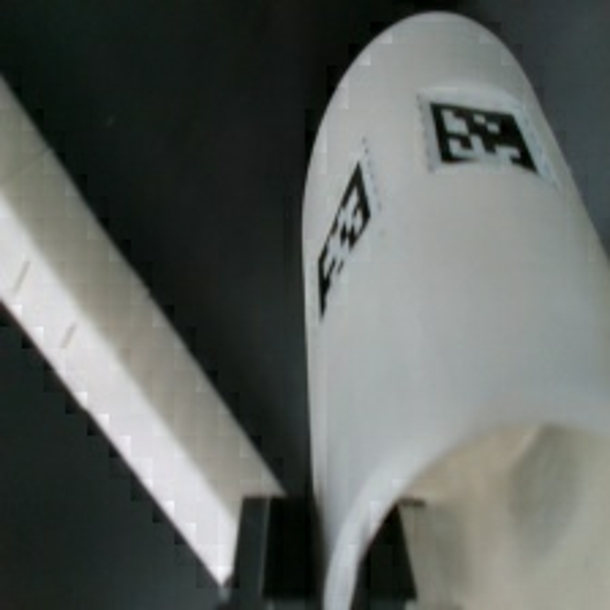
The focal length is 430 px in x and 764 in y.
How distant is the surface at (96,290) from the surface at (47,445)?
0.083 meters.

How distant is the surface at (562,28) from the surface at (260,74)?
0.108 meters.

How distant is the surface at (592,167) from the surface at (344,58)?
0.096 meters.

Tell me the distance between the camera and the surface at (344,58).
0.158 meters.

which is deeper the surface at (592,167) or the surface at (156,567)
The surface at (156,567).

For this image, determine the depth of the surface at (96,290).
0.171 meters.

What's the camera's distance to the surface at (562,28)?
0.150 meters.

